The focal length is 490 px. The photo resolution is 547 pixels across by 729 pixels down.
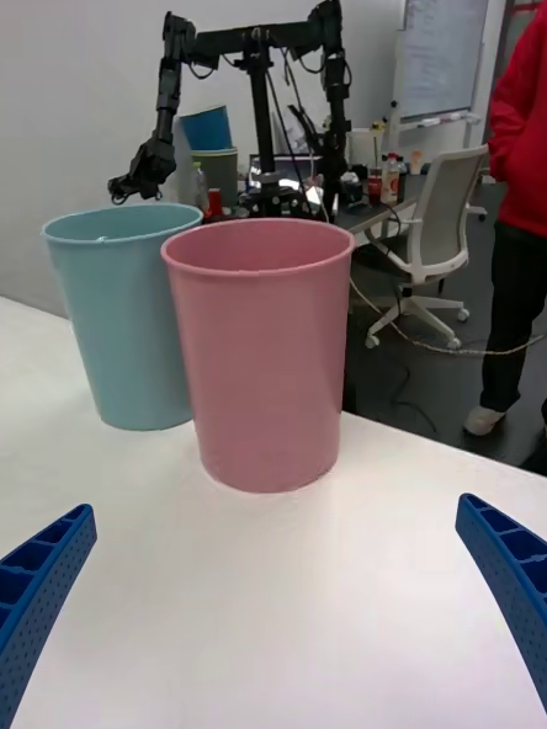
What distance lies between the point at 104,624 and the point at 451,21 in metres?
4.294

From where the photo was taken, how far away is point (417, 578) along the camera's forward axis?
374 mm

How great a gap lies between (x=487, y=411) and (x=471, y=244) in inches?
104.47

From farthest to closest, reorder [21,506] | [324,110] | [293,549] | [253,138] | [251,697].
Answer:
[324,110] > [253,138] > [21,506] > [293,549] > [251,697]

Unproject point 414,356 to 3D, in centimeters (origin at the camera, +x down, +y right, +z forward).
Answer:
(-3.9, 69.9, 239.8)

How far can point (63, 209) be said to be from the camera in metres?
1.638

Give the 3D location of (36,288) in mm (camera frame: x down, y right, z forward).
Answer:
(-255, -796, 1621)

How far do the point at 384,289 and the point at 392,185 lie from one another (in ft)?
3.649

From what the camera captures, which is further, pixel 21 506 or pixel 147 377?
pixel 147 377

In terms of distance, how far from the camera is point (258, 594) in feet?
1.204

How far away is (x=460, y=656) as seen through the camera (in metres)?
0.319

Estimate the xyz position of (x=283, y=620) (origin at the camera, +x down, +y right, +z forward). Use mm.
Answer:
(188, 8, 348)

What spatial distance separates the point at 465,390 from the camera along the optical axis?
2.111 m

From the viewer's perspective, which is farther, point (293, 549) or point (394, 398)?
point (394, 398)

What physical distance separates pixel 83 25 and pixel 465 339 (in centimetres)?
212.6

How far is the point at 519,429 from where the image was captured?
186.1cm

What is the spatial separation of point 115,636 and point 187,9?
220.7 cm

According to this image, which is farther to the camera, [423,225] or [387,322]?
[387,322]

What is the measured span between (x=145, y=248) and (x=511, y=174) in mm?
1321

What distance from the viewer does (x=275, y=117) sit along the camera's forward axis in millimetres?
2518

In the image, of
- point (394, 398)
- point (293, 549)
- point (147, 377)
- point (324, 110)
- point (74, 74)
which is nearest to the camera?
point (293, 549)

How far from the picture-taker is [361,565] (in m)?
0.386

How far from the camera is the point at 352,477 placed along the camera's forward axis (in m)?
0.478
